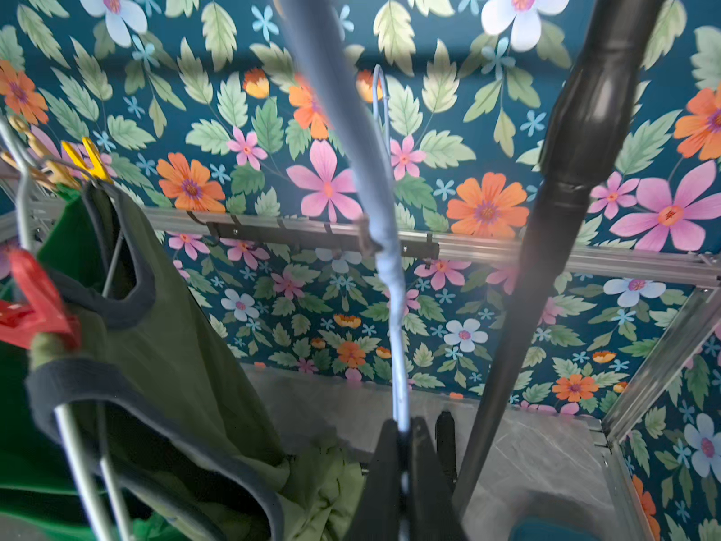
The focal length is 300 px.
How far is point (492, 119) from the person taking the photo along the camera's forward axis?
359 mm

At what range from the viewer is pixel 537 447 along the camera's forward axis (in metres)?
0.594

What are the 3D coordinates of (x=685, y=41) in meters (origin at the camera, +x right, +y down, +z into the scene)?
(0.330, -0.218, 0.264)

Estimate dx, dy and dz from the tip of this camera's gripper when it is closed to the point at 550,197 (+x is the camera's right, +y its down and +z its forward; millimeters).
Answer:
(83, -82, 45)

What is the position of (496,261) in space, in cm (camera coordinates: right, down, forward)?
(20.7, -1.3, 43.7)

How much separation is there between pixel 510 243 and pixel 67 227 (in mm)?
504

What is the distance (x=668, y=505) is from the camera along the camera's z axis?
1.511 feet

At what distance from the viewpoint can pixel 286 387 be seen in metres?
0.774

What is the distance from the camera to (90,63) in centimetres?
47.2

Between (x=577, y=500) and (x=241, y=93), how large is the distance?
846 millimetres

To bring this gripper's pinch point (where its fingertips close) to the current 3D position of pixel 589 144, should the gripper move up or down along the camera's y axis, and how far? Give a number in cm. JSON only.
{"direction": "up", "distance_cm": 9.9}

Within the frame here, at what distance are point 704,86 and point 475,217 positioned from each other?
0.276 meters

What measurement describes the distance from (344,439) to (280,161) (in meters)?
0.531

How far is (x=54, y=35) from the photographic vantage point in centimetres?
46.1

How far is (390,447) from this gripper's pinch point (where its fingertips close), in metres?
0.020

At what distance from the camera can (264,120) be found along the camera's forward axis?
0.449m

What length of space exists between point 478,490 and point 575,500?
6.93 inches

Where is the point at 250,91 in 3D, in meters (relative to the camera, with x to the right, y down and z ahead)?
(-0.147, -0.229, 0.430)

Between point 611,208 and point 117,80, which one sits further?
point 117,80

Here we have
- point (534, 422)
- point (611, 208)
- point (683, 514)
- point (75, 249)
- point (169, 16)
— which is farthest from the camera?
point (534, 422)

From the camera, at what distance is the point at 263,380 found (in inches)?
31.36

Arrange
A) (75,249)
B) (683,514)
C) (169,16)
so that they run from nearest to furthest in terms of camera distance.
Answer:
1. (75,249)
2. (169,16)
3. (683,514)

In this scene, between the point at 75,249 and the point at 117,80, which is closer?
the point at 75,249

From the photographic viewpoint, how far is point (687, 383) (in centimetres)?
43.4

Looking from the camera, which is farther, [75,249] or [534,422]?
[534,422]

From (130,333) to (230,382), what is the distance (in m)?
0.259

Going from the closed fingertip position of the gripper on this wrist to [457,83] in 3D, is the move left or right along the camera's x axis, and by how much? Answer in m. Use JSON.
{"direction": "right", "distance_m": 0.106}
